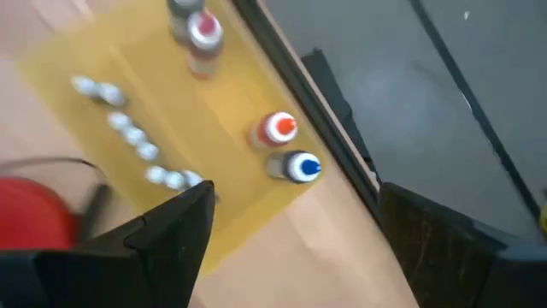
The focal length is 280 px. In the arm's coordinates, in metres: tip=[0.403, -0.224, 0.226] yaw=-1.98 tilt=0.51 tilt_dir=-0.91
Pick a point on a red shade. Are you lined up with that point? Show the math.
Red shade: pixel (37, 219)
Going straight down, the gripper lands at: (230, 186)
Offset right in the image ≈ -0.186 m
Offset up in the image ≈ -0.031 m
Image right, in the arm's axes = (cos(yaw), sin(yaw)) = (cos(-1.98), sin(-1.98)) = (-0.398, -0.917)
Image up, in the arm's axes = (-sin(yaw), cos(yaw)) = (0.917, -0.398)
Move = offset right × image right + offset up × image up = -0.186 × (-0.398, -0.917) + (-0.031) × (0.917, -0.398) = (0.046, 0.183) m
Goal = tip + move = (0.403, -0.224) + (0.046, 0.183) = (0.449, -0.041) m
Distance to move = √(0.046² + 0.183²) = 0.189 m
Lined up (within 0.02 m)? 0.189 ≥ 0.02, so no
